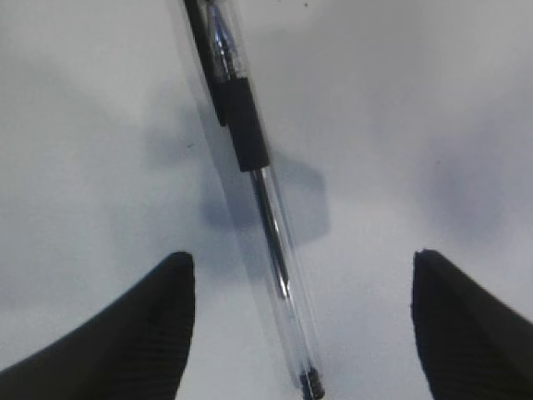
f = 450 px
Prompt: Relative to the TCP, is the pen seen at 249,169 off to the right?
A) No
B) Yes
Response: A

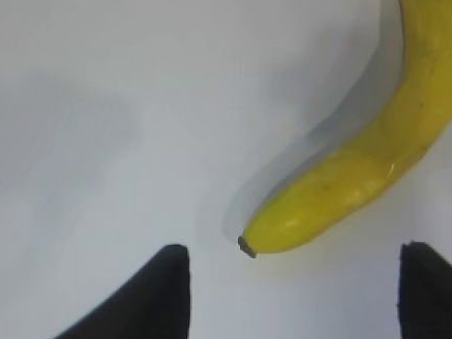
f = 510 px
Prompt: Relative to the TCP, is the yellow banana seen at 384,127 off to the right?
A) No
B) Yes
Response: B

